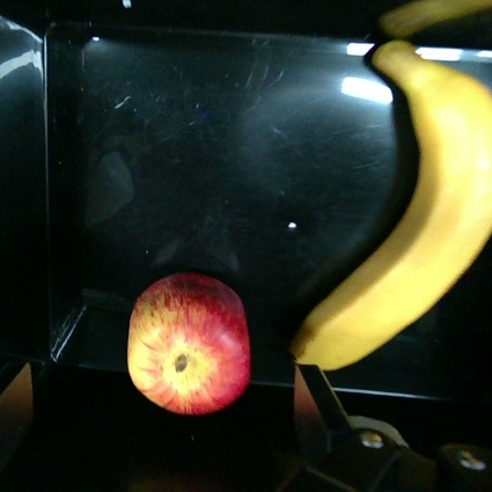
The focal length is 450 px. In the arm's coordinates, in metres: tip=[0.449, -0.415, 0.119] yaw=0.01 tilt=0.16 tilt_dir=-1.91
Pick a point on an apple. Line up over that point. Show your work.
Apple: pixel (189, 335)
Where the gripper would land: (177, 312)
Offset right in the picture ≈ 0.006 m
Offset up in the picture ≈ -0.011 m
Picture right, in the arm's axes = (cos(yaw), sin(yaw)) = (cos(0.01), sin(0.01)) = (1.000, 0.010)
Picture up, in the arm's axes = (-sin(yaw), cos(yaw)) = (-0.010, 1.000)
Move = offset right × picture right + offset up × picture up = 0.006 × (1.000, 0.010) + (-0.011) × (-0.010, 1.000) = (0.006, -0.011) m
New position = tip + move = (0.449, -0.415) + (0.006, -0.011) = (0.455, -0.426) m
Length of the move = √(0.006² + (-0.011)²) = 0.013 m
Lined up to begin with (within 0.02 m)? 0.013 < 0.02, so yes
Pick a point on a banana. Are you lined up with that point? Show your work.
Banana: pixel (450, 217)
Where the gripper would land: (177, 312)
Offset right in the picture ≈ 0.137 m
Offset up in the picture ≈ 0.045 m
Picture right, in the arm's axes = (cos(yaw), sin(yaw)) = (cos(0.01), sin(0.01)) = (1.000, 0.010)
Picture up, in the arm's axes = (-sin(yaw), cos(yaw)) = (-0.010, 1.000)
Move = offset right × picture right + offset up × picture up = 0.137 × (1.000, 0.010) + 0.045 × (-0.010, 1.000) = (0.137, 0.046) m
New position = tip + move = (0.449, -0.415) + (0.137, 0.046) = (0.586, -0.369) m
Length of the move = √(0.137² + 0.046²) = 0.145 m
Lined up (within 0.02 m)? 0.145 ≥ 0.02, so no
